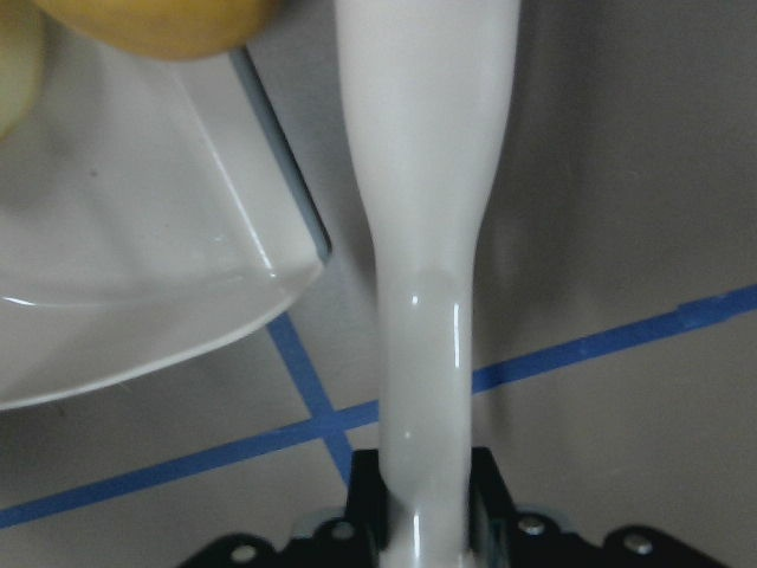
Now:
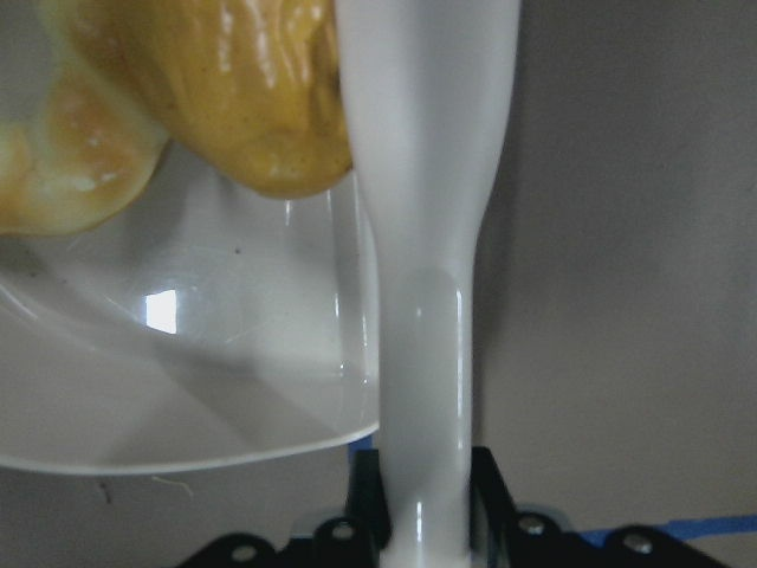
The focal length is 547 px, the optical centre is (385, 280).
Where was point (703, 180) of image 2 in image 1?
out of view
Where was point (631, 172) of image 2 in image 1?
out of view
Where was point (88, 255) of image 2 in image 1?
out of view
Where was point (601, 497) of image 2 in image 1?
[570, 294]
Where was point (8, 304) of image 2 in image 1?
out of view
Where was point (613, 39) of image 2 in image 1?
out of view
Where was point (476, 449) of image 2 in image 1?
on the gripper
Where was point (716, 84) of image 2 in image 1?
out of view
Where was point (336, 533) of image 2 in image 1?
on the gripper
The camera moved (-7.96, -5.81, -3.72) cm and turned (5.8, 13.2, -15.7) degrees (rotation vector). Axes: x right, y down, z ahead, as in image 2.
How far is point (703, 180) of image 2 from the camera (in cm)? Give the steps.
In image 1: out of view, so can't triangulate
Depth by eye ≈ 19.8 cm
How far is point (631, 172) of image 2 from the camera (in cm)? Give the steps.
In image 1: out of view, so can't triangulate
Depth by eye ≈ 19.5 cm
